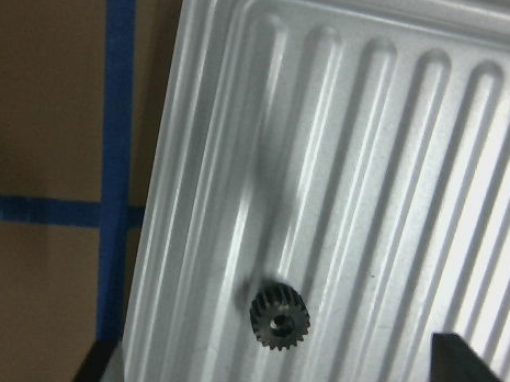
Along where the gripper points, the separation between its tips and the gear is 0.023 m.
